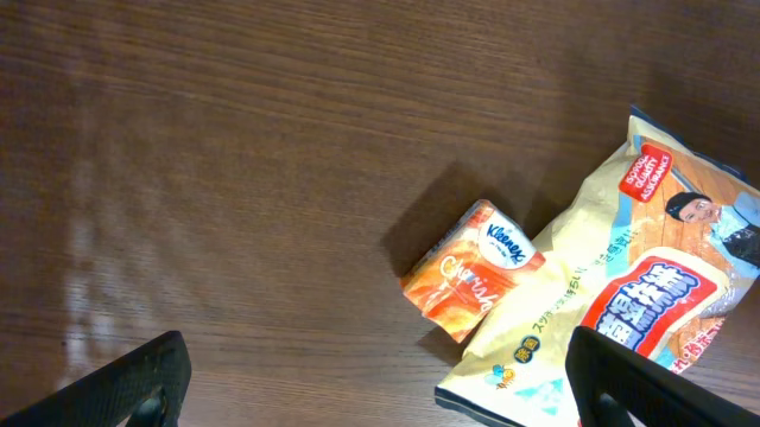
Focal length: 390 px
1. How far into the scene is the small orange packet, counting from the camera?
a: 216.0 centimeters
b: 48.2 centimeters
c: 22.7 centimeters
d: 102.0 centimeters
c
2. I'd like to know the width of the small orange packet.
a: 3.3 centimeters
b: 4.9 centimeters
b
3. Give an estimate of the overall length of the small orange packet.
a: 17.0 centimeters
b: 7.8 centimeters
b
